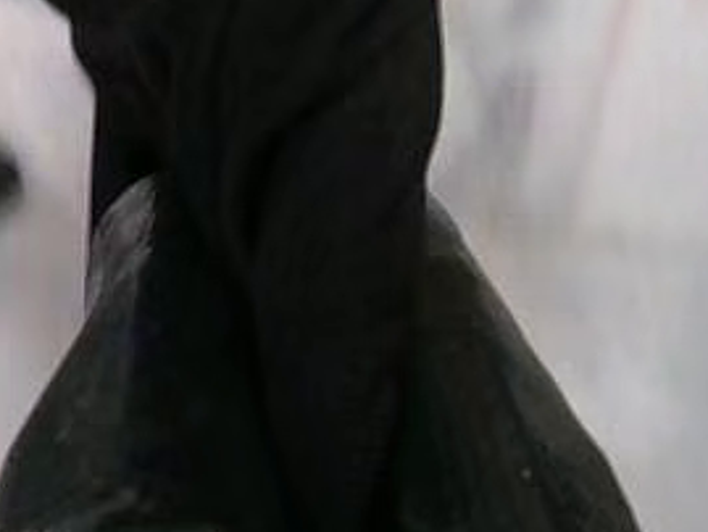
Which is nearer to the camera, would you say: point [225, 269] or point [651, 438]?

Point [225, 269].

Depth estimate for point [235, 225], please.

0.063m.

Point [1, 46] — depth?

0.779m.

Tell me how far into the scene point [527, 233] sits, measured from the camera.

0.795m.

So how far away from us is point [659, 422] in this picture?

0.777m.

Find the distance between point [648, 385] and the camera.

0.782m.

